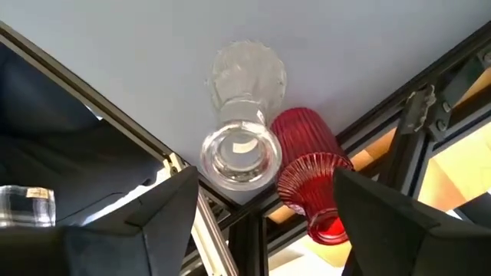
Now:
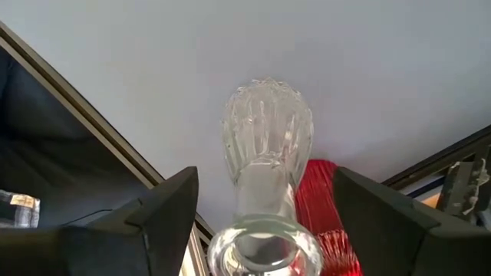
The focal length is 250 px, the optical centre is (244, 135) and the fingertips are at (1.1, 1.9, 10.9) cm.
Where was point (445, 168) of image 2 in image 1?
[404, 99]
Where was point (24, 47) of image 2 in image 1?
[23, 40]
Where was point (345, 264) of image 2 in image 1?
[317, 175]
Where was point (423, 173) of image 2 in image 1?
[387, 107]
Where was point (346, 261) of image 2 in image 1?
[317, 173]
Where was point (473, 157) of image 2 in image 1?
[426, 86]
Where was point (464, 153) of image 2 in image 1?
[419, 84]
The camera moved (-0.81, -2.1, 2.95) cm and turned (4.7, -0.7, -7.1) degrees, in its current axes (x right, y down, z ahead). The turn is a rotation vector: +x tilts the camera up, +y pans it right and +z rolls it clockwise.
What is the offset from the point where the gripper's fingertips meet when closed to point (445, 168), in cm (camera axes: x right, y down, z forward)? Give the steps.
In image 1: (404, 99)
Lens distortion: small
With the camera's turn undone = (404, 99) rotated by (-4.7, 0.7, 7.1) degrees = (409, 140)
Shift in x = 409 - 445 = -36 px
Pixels from centre = 409 - 244 = 165 px
Depth = (focal length * move right - pixels from centre * move ahead) / shift = (250 * (-0.81) - 165 * 2.95) / (-36) = (-202.5 - 486.75) / (-36) = -689.25 / (-36) = 19.1 cm
Right of the camera = (x - centre x) * depth / focal length = (445 - 244) * 19.1 / 250 = 15.4 cm
Down from the camera = (y - centre y) * depth / focal length = (168 - 135) * 19.1 / 250 = 2.5 cm
From the fingertips = (right, down, depth) - fingertips = (15.4, 2.5, 19.1) - (1.1, 1.9, 10.9) = (14.3, 0.6, 8.2) cm
Is that point where the fingertips would close? no
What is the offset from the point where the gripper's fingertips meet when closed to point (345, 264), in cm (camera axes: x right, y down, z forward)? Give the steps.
In image 1: (317, 175)
Lens distortion: small
With the camera's turn undone = (317, 175) rotated by (-4.7, 0.7, 7.1) degrees = (315, 206)
Shift in y = 206 - 264 = -58 px
Pixels from centre = 206 - 135 = 71 px
Depth = (focal length * move down - pixels from centre * move ahead) / shift = (250 * (-2.1) - 71 * 2.95) / (-58) = (-525 - 209.45) / (-58) = -734.45 / (-58) = 12.7 cm
Right of the camera = (x - centre x) * depth / focal length = (345 - 244) * 12.7 / 250 = 5.1 cm
Down from the camera = (y - centre y) * depth / focal length = (264 - 135) * 12.7 / 250 = 6.6 cm
From the fingertips = (right, down, depth) - fingertips = (5.1, 6.6, 12.7) - (1.1, 1.9, 10.9) = (4.0, 4.7, 1.8) cm
Is that point where the fingertips would close? no
